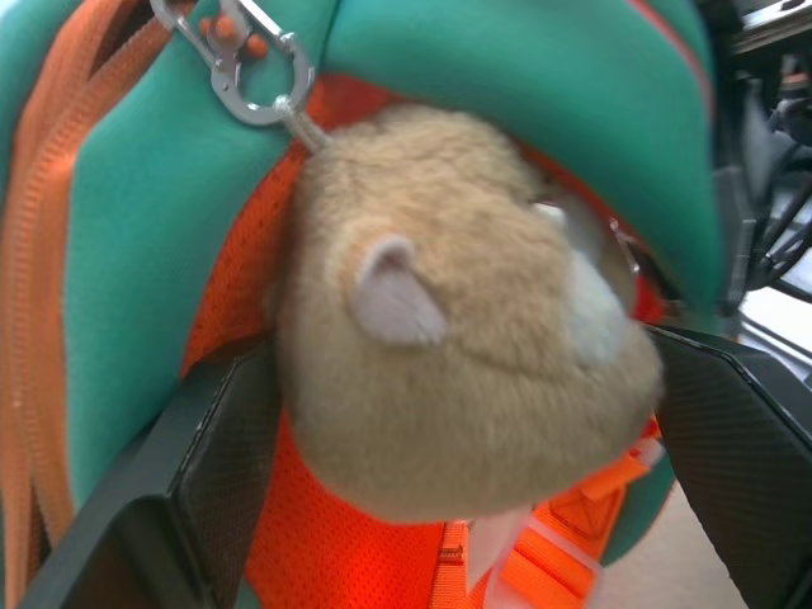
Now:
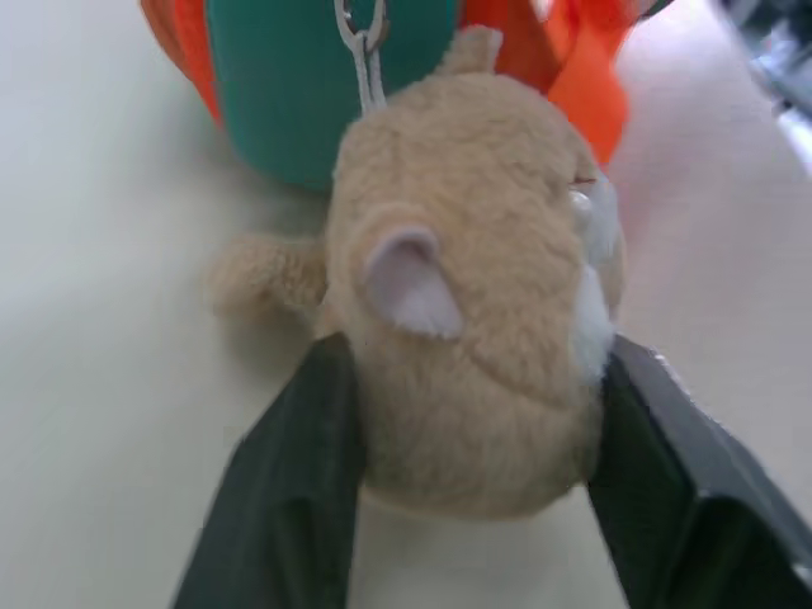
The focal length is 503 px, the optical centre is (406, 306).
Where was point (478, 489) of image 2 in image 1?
moved
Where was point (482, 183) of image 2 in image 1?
moved
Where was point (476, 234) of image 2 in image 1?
moved
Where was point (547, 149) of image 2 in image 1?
moved
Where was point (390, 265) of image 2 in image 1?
moved
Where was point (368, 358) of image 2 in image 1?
moved
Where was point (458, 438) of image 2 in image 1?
moved
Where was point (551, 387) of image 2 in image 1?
moved
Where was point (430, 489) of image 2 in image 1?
moved
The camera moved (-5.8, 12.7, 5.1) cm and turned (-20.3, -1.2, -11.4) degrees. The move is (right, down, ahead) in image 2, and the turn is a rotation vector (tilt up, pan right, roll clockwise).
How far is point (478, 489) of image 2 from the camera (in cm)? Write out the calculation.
Same point in image 1: it moved, so can't triangulate
Depth by eye ≈ 7.5 cm
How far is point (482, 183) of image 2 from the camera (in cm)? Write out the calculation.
Same point in image 1: it moved, so can't triangulate
Depth by eye ≈ 8.1 cm
